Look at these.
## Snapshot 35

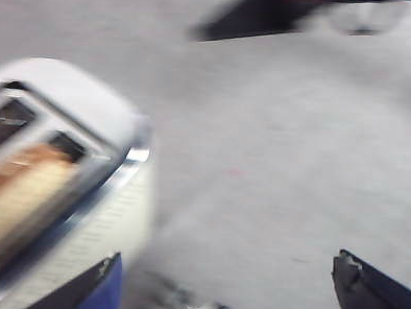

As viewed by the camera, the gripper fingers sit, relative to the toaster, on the right.
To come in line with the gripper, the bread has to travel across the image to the right.
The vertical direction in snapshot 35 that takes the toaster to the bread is down.
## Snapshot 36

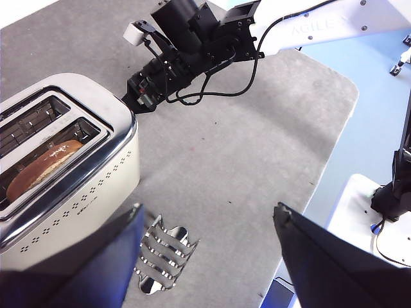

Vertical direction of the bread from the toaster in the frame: down
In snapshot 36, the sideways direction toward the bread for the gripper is left.
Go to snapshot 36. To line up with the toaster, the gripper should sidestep left.
